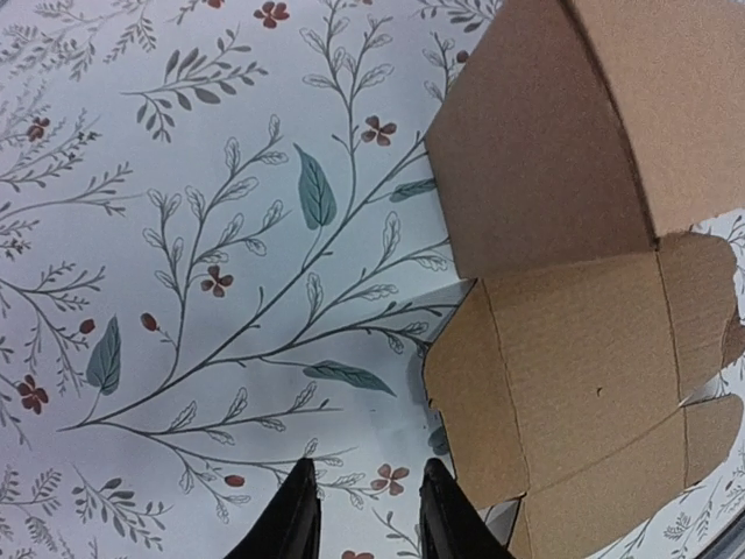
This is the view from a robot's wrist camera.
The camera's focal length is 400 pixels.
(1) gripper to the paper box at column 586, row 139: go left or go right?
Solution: Right
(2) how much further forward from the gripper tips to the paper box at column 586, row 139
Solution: About 0.008 metres
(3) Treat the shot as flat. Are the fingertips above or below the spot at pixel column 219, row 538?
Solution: Above
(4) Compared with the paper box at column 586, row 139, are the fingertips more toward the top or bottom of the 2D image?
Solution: Bottom
